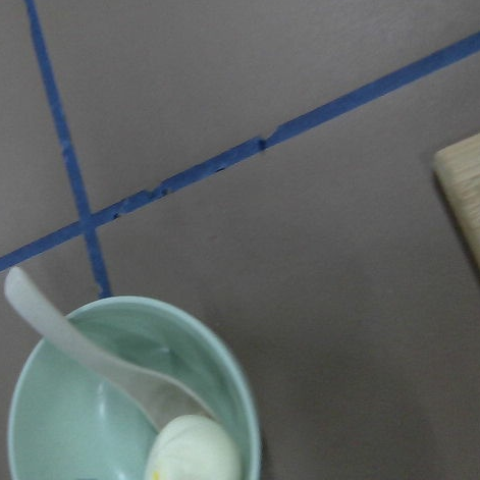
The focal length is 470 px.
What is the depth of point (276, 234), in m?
0.272
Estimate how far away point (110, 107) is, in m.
0.325
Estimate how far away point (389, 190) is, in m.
0.252
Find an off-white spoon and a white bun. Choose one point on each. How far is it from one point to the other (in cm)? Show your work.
Off-white spoon: at (63, 329), depth ≈ 24.2 cm
White bun: at (194, 450), depth ≈ 24.0 cm
Gap across the image ≈ 9.1 cm
Depth gap = 24.2 − 24.0 = 0.2 cm
Total distance = √(gap across the image² + depth gap²) = √(9.1² + 0.2²) = 9.1 cm
